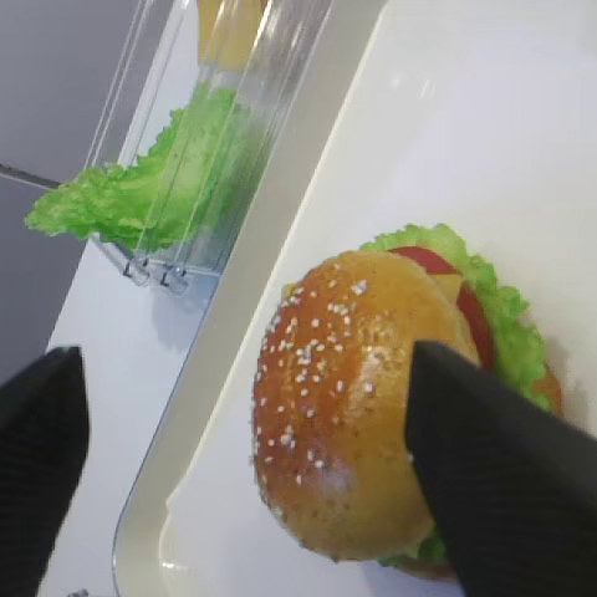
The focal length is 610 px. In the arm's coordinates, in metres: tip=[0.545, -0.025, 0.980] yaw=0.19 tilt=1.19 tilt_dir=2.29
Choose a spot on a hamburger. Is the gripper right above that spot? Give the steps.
Hamburger: at (387, 424)
Where the gripper would land: (405, 452)
Error right in the picture ~ -0.003 m
Error up in the picture ~ 0.007 m
Picture right, in the arm's axes = (cos(yaw), sin(yaw)) = (cos(0.19), sin(0.19)) = (0.982, 0.189)
Picture up, in the arm's axes = (-sin(yaw), cos(yaw)) = (-0.189, 0.982)
Move = error right * picture right + error up * picture up = -0.003 * (0.982, 0.189) + 0.007 * (-0.189, 0.982) = (-0.004, 0.006) m
Goal = tip + move = (0.545, -0.025) + (-0.004, 0.006) = (0.541, -0.019) m
Length of the move = sqrt((-0.004)**2 + 0.006**2) = 0.007 m
Lined up (within 0.02 m)? 0.007 < 0.02, so yes
